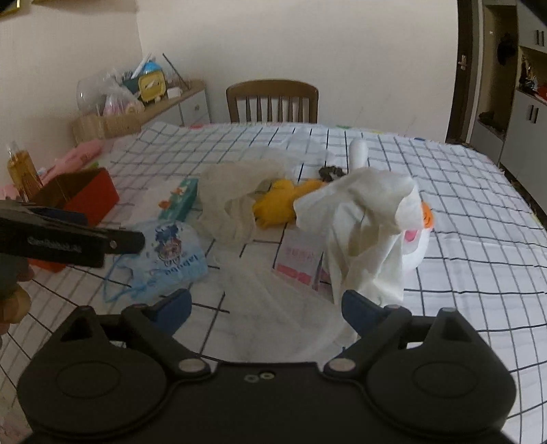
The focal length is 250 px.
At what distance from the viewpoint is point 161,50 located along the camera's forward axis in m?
1.00

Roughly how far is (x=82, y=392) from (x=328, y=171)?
1.266 feet

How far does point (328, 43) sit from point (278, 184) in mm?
1052

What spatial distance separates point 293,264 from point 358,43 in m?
1.18

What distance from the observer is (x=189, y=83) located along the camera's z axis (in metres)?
1.10

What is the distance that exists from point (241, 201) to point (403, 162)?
33.0 cm

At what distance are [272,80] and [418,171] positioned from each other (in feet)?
2.88

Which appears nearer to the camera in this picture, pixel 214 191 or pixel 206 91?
pixel 214 191

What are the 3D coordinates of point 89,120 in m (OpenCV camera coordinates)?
(-0.634, -0.399, 0.666)

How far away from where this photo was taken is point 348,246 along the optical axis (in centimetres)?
20.7

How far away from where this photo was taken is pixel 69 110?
26.64 inches

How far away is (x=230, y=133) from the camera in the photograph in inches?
22.35

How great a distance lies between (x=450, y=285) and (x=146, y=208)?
1.266ft

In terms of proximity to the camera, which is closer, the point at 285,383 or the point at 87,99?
the point at 285,383

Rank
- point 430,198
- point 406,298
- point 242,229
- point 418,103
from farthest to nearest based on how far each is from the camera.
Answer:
point 418,103 → point 430,198 → point 242,229 → point 406,298

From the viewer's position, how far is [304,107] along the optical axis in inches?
41.52

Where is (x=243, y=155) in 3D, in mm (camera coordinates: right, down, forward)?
(-49, -147, 466)

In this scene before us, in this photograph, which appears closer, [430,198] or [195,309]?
[195,309]

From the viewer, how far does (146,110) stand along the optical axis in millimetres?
835

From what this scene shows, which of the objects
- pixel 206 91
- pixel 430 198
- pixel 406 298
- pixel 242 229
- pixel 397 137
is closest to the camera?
pixel 406 298

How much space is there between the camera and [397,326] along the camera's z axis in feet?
0.24

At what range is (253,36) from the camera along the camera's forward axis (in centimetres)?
93.8

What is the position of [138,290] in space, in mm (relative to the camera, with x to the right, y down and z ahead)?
(-135, 59, 234)
